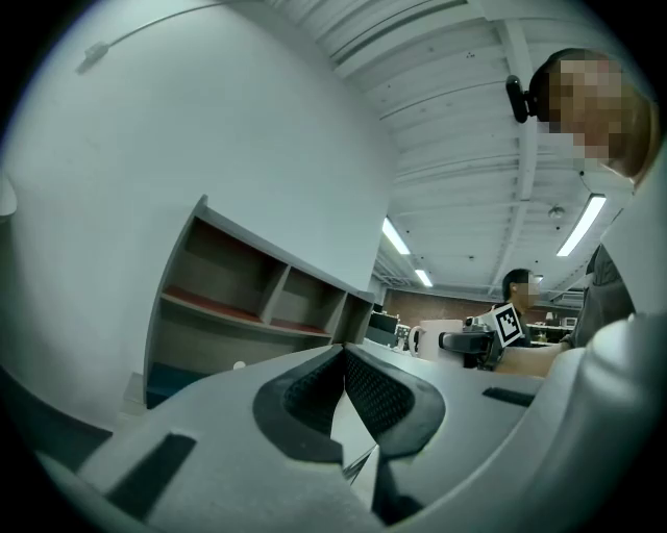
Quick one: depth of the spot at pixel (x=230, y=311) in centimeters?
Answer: 42.6
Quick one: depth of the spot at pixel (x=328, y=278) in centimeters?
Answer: 76.3
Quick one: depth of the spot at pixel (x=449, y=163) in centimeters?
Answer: 132.9
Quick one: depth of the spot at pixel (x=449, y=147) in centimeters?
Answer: 115.4
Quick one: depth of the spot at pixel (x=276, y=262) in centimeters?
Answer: 56.5
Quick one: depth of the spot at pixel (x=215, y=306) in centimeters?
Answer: 39.2
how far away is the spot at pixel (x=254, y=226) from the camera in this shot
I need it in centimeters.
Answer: 54.4
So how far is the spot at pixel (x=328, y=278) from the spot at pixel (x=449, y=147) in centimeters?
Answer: 177.9
